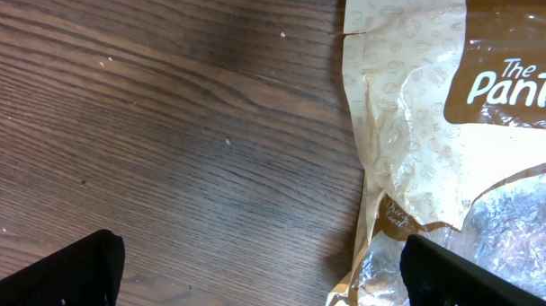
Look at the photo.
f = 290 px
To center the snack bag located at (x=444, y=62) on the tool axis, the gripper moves 7 cm to the right and 5 cm up.
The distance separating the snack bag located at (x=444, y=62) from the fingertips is 10 cm.
